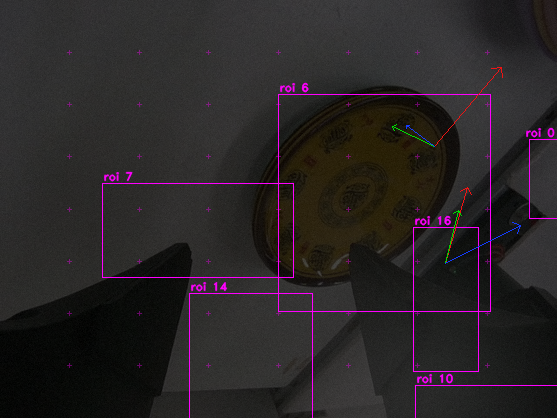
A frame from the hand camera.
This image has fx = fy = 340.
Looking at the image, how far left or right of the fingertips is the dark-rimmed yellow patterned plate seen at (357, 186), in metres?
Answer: right 0.059
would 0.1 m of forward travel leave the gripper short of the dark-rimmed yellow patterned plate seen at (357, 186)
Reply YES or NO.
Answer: NO.
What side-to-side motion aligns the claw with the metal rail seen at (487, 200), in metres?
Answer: right 0.207
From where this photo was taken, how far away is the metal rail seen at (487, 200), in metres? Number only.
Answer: 0.328
